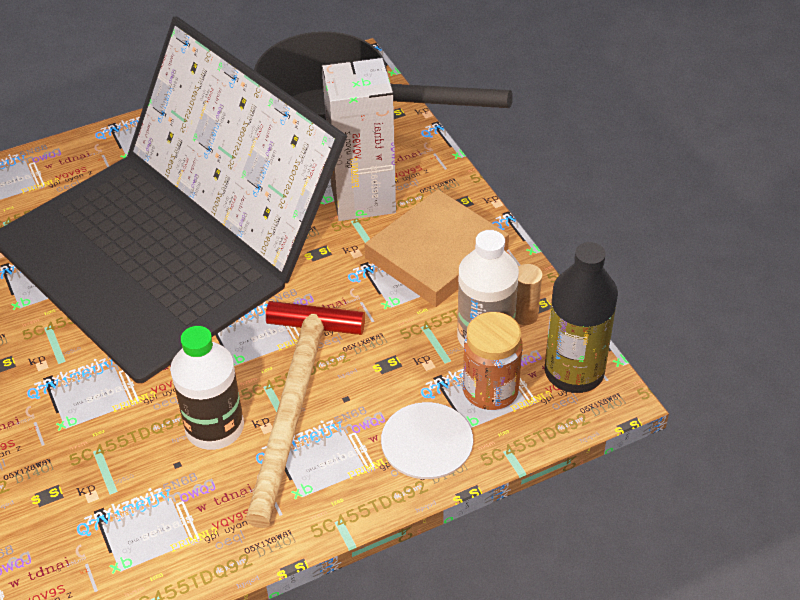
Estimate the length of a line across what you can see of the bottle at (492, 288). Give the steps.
Real size ≈ 6.2 cm
Edge pixels: (458, 287), (516, 289)
Apparent size = sqrt((516 - 458)^2 + (289 - 287)^2) = 58 px
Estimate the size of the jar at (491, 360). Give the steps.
Real size ≈ 10.8 cm
Edge pixels: (490, 409), (494, 312)
Apparent size = sqrt((494 - 490)^2 + (409 - 312)^2) = 97 px
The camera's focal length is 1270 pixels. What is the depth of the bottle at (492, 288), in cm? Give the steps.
Depth = focal length * real size / apparent size = 1270 * 6.2 / 58 = 135.8 cm
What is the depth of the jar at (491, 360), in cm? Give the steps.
Depth = focal length * real size / apparent size = 1270 * 10.8 / 97 = 141.4 cm
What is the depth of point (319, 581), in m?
2.277
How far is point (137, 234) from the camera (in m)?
1.541
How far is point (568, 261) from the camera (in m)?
2.797
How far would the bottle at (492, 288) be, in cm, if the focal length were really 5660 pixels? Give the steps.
Depth = focal length * real size / apparent size = 5660 * 6.2 / 58 = 605.0 cm
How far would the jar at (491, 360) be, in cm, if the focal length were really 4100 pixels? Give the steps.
Depth = focal length * real size / apparent size = 4100 * 10.8 / 97 = 456.5 cm
